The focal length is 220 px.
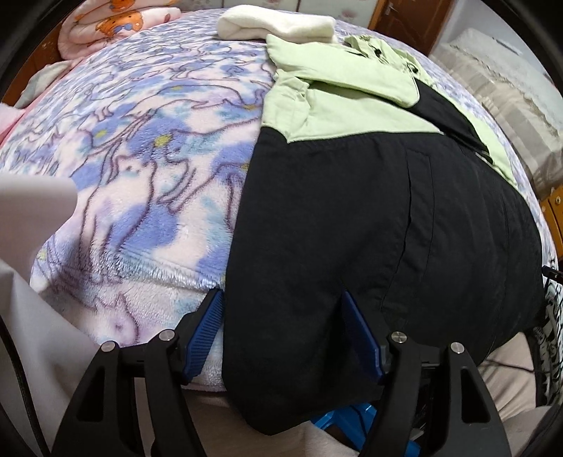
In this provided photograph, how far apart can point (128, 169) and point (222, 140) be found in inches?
2.91

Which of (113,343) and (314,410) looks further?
(314,410)

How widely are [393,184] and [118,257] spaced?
0.610 feet

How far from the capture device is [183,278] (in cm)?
10.5

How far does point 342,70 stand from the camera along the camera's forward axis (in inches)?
8.90

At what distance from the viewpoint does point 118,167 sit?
122 millimetres

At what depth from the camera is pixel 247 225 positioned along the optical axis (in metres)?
0.111

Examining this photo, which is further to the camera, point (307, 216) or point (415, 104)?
point (415, 104)

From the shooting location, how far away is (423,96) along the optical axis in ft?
0.829

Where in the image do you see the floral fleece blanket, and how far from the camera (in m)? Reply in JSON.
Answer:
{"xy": [140, 158], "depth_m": 0.129}

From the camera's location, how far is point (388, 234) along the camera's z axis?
12.2cm

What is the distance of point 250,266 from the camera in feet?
0.346

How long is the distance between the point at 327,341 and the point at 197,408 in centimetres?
7.9

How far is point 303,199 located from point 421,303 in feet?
0.323

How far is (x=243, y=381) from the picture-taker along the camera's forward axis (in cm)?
8.5

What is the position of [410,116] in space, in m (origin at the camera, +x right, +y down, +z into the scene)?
(0.162, -0.154, 0.203)

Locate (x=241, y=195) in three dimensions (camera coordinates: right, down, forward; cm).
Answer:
(-2.2, -2.5, 12.0)
